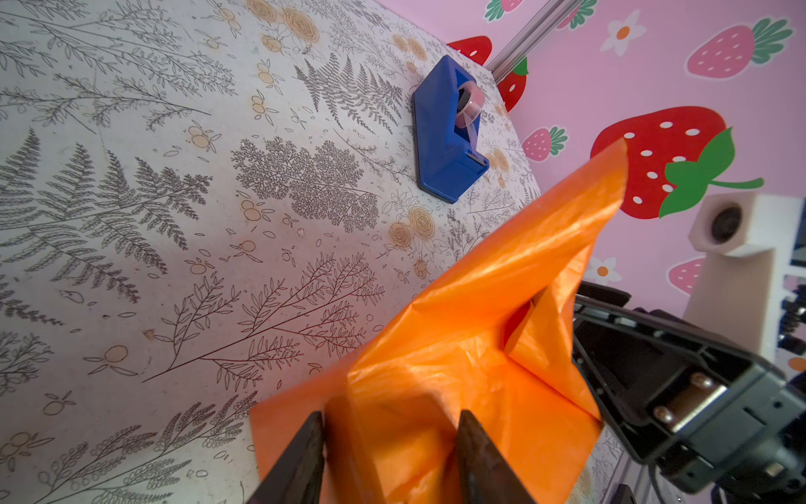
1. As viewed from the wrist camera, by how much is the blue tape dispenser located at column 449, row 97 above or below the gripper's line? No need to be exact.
104mm up
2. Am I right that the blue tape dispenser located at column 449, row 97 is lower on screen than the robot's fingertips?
no
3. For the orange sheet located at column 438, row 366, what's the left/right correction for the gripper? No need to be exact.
17mm right
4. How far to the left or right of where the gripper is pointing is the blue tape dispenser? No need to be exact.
72mm right
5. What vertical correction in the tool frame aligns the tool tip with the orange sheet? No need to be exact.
15mm up
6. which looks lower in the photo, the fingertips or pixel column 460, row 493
pixel column 460, row 493
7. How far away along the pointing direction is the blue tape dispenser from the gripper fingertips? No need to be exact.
313mm
